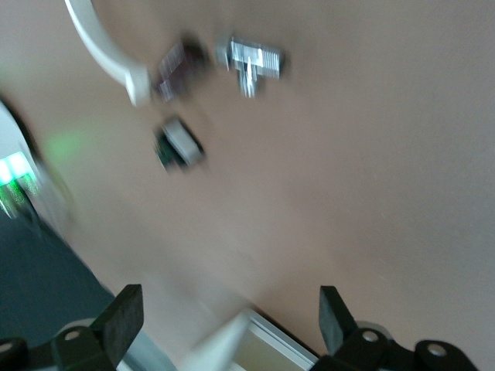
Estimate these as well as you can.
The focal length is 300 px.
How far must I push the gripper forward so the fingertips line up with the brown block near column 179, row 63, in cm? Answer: 12 centimetres.
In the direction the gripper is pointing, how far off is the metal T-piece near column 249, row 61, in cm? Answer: 9 centimetres.
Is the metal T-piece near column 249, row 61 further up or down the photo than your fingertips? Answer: The metal T-piece near column 249, row 61 is further up in the photo.
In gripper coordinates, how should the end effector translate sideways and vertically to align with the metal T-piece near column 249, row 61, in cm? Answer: Right 1 centimetre, up 16 centimetres.
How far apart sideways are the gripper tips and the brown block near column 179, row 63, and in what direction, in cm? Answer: Left 5 centimetres.
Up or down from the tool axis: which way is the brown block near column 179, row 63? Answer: It's up.
